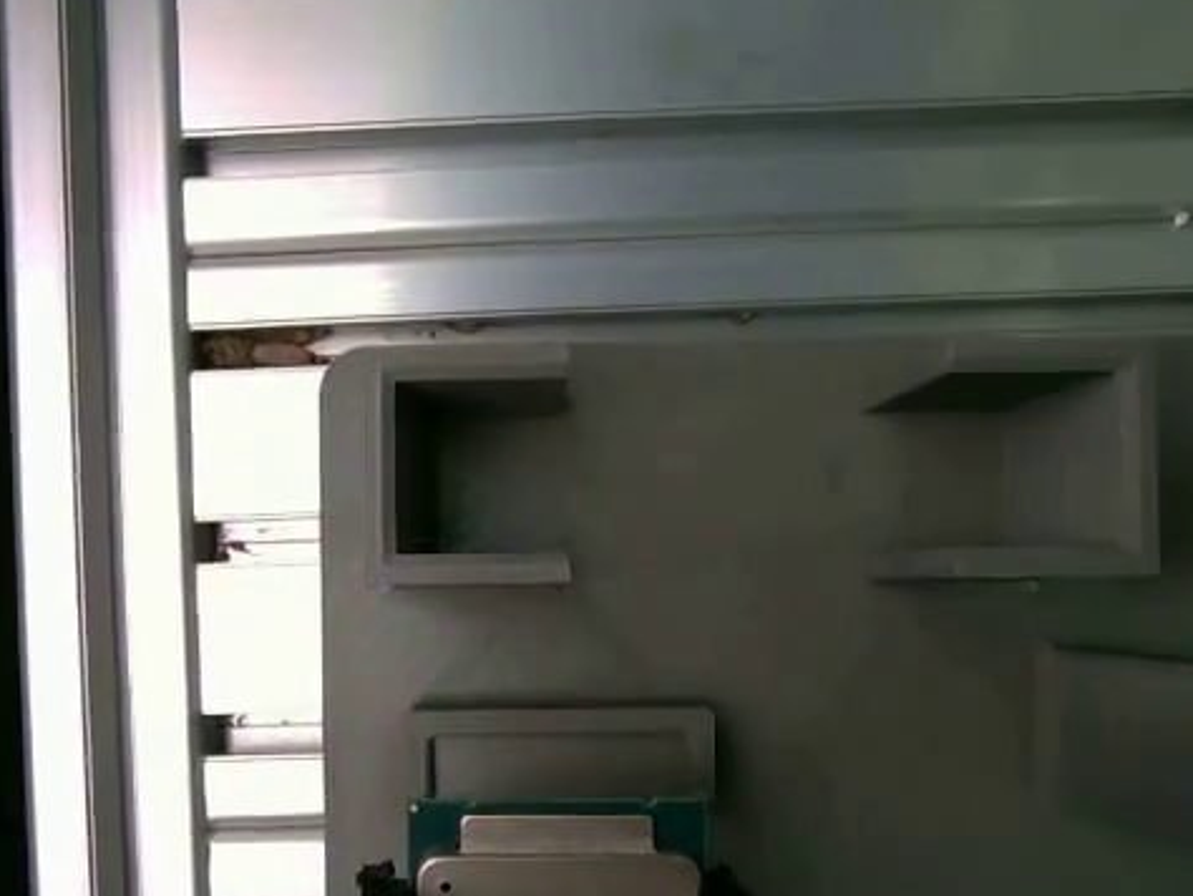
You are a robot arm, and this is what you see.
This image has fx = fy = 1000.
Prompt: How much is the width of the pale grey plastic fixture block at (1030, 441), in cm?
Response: 4.6

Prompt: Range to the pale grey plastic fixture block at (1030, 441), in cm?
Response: 18.2

